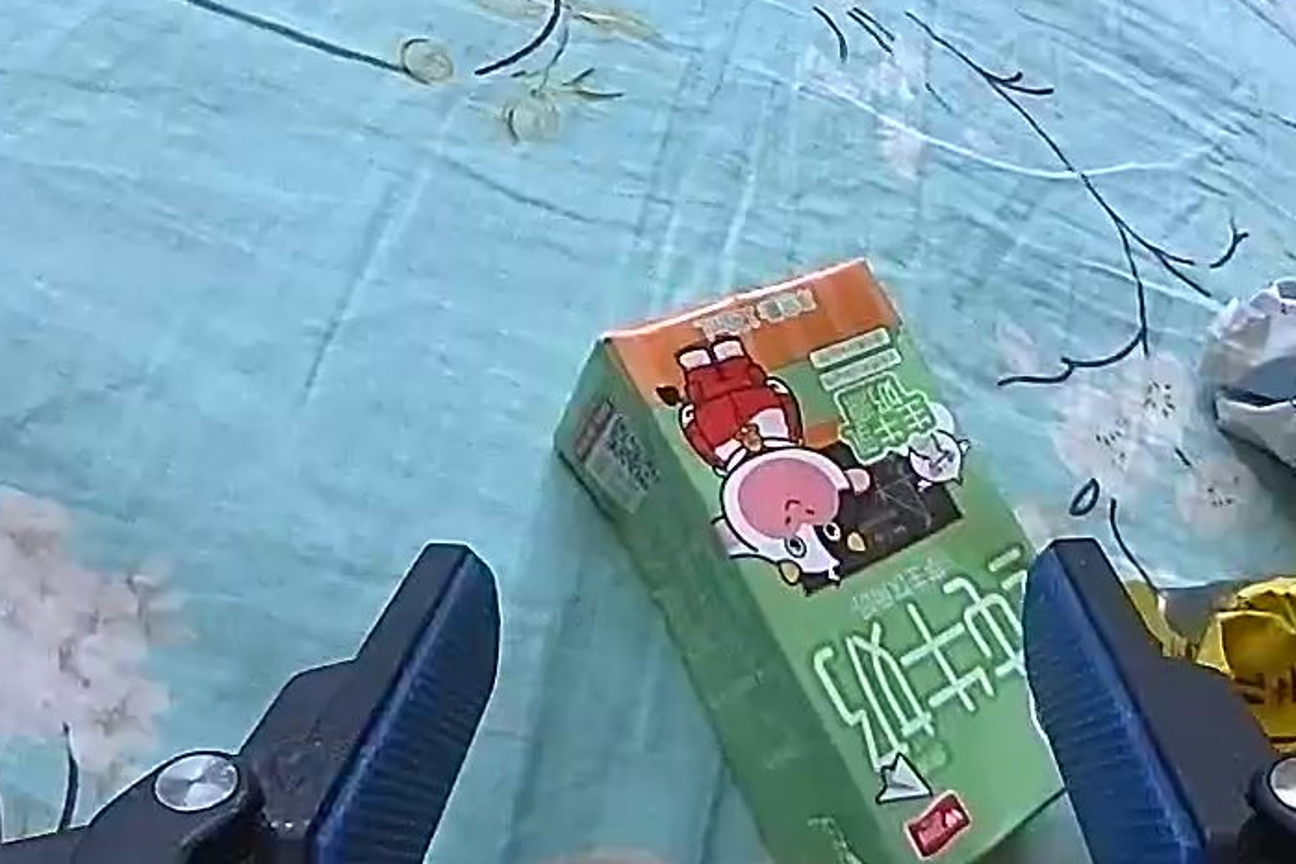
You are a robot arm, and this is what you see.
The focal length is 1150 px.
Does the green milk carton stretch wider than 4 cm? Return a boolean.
True
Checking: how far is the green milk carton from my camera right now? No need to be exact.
Around 14 cm
